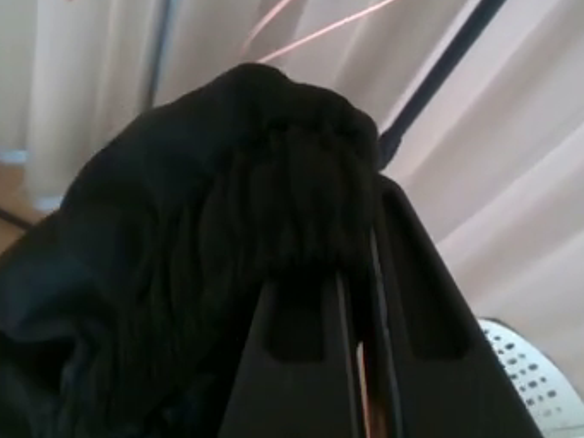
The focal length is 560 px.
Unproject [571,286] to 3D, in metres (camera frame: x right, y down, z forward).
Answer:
(0.529, 0.128, 1.043)

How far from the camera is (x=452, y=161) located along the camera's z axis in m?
0.955

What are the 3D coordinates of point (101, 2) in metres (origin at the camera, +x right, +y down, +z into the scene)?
(-0.325, -0.372, 0.958)

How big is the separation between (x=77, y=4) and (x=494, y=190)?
2.517 feet

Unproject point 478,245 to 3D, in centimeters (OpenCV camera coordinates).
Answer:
(36.5, 5.1, 107.9)

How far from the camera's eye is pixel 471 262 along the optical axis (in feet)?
3.708

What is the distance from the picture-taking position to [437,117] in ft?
2.978

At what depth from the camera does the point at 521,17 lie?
735 mm

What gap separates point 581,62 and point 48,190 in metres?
1.178

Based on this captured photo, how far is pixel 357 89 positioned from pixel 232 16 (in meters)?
0.231

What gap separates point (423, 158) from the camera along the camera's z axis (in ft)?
3.295

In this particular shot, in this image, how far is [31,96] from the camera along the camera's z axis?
110.5 centimetres

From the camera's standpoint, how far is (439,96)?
867 millimetres

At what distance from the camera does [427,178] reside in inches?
40.19

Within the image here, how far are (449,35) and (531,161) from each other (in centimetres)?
24.2

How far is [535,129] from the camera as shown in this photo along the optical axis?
2.654 ft

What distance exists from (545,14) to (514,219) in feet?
1.282

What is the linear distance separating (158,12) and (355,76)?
32.4cm
